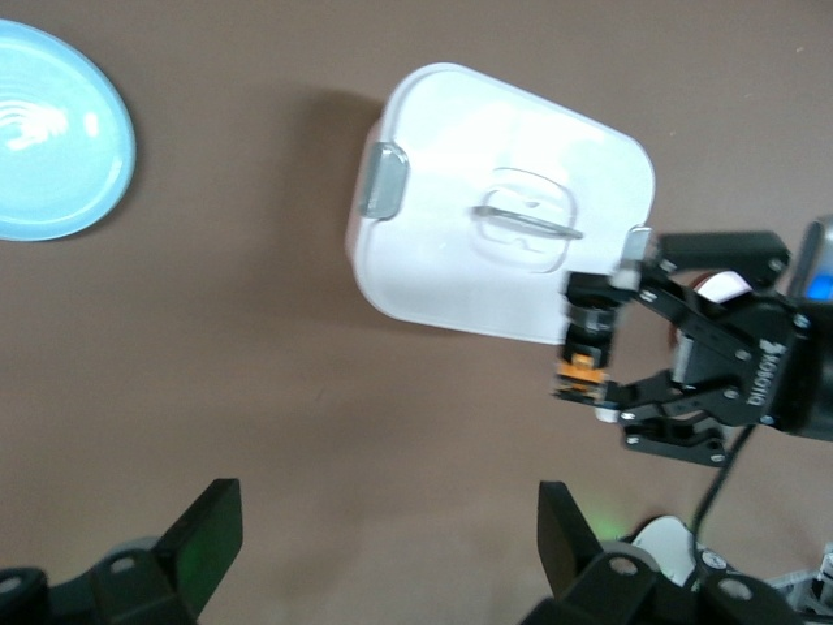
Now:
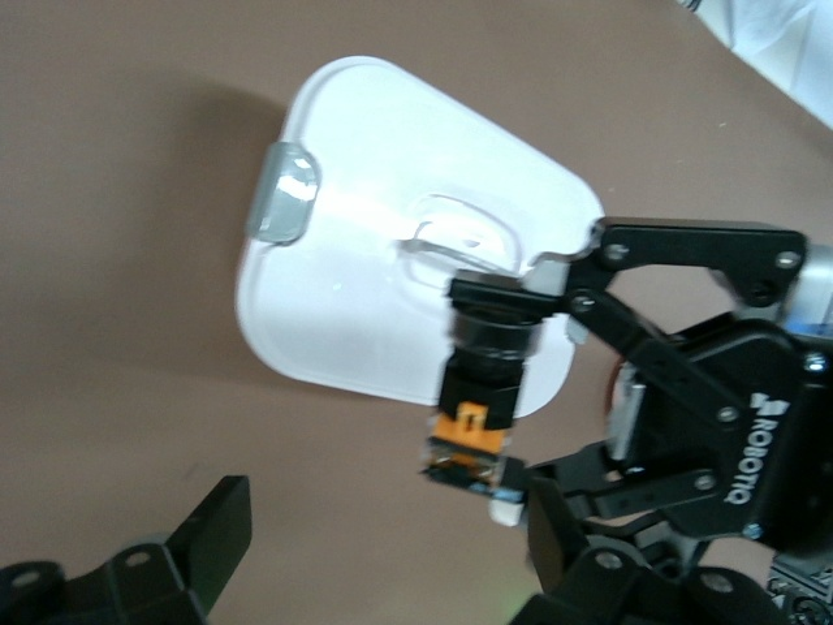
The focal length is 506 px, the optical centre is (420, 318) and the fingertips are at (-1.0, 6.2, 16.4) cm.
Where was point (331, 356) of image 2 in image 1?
[427, 301]
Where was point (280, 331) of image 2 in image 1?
[388, 286]
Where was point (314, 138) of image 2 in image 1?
[404, 135]
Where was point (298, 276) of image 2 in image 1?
[398, 243]
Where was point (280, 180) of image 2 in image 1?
[380, 172]
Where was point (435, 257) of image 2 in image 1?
[501, 219]
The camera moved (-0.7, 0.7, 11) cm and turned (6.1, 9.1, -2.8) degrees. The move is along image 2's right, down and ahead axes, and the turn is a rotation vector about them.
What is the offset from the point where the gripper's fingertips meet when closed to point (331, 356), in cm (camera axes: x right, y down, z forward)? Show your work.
In image 1: (427, 301)
Lens distortion: small, but the point shifts too little to triangulate reliably
Depth ≈ 36.4 cm
Right of the camera = (x - centre x) · depth / focal length = (331 - 420) · 36.4 / 506 = -6.4 cm
Down from the camera = (y - centre y) · depth / focal length = (356 - 318) · 36.4 / 506 = 2.7 cm
From the fingertips = (right, down, depth) - fingertips = (-6.4, 2.7, 36.4) - (-1.0, 6.2, 16.4) = (-5.4, -3.5, 20.0) cm
Would closing now pinch that exact spot? no
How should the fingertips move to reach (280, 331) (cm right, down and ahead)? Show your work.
In image 1: (388, 286)
Lens distortion: small
With the camera's turn undone = (388, 286) rotated by (-6.1, -9.1, 2.8) degrees = (306, 336)
Disparity in x = 306 - 280 = 26 px
Pixels from centre = 306 - 420 = -114 px
Depth = (focal length · move right - pixels from centre · move ahead) / disparity = (506 · (-0.7) - (-114) · 11) / 26 = (-354.2 - (-1254)) / 26 = 899.8 / 26 = 34.6 cm
Right of the camera = (x - centre x) · depth / focal length = (280 - 420) · 34.6 / 506 = -9.6 cm
Down from the camera = (y - centre y) · depth / focal length = (331 - 318) · 34.6 / 506 = 0.9 cm
From the fingertips = (right, down, depth) - fingertips = (-9.6, 0.9, 34.6) - (-1.0, 6.2, 16.4) = (-8.6, -5.3, 18.2) cm
Would closing now pinch that exact spot? no
